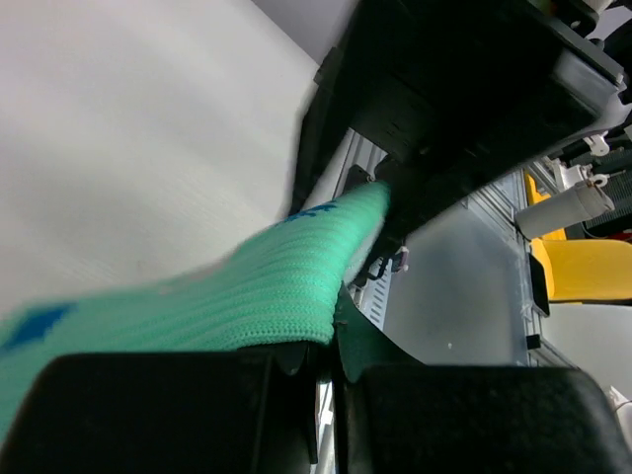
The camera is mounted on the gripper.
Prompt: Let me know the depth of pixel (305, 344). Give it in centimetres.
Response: roughly 8.5cm

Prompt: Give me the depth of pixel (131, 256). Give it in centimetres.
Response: roughly 34.3cm

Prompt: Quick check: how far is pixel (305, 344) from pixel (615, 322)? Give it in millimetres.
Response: roughly 1702mm

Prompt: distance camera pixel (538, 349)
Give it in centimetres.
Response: roughly 75.4cm

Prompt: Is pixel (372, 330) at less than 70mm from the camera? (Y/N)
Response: N

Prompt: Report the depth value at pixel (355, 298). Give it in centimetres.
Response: roughly 50.3cm

